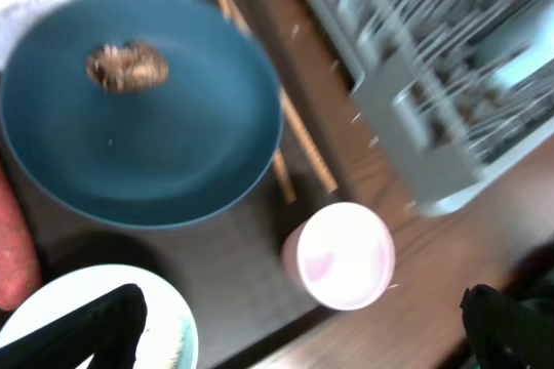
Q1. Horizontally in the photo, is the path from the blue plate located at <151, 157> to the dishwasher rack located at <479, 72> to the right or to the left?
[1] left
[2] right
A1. [2] right

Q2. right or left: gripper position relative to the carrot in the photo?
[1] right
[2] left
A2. [1] right

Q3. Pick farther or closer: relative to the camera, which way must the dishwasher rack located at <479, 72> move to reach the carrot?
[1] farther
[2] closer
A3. [2] closer

